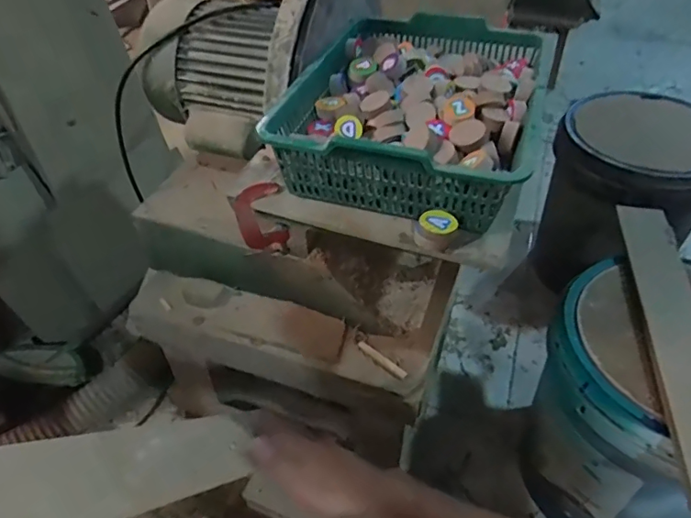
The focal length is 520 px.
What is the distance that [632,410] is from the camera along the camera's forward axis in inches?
23.52

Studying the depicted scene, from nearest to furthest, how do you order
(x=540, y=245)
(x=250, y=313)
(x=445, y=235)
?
(x=445, y=235)
(x=250, y=313)
(x=540, y=245)

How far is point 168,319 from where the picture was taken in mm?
782

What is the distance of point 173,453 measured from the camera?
415 mm

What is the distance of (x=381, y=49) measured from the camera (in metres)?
0.579

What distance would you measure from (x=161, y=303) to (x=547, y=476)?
0.643m

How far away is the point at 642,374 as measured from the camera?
0.621 m

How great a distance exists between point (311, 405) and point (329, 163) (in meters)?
0.612

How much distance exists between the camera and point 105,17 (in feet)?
3.464

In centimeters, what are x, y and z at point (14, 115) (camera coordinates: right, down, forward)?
(-64.1, -27.9, 98.3)

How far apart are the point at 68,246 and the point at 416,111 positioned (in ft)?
2.937

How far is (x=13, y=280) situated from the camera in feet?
3.363

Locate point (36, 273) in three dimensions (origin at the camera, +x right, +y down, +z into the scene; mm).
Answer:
(-634, 30, 1052)

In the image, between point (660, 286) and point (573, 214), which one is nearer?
point (660, 286)

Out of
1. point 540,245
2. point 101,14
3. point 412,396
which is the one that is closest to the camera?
point 412,396

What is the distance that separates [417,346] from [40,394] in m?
0.702

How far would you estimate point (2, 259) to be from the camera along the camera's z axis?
1.011 metres

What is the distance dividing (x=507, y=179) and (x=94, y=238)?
0.984 meters

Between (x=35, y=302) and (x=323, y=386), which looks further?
(x=35, y=302)

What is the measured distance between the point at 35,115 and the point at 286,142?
33.10 inches

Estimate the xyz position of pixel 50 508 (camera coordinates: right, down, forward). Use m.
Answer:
(-0.171, 0.144, 0.301)

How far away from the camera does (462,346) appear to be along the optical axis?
1.116 metres

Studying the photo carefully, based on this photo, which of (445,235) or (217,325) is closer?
(445,235)
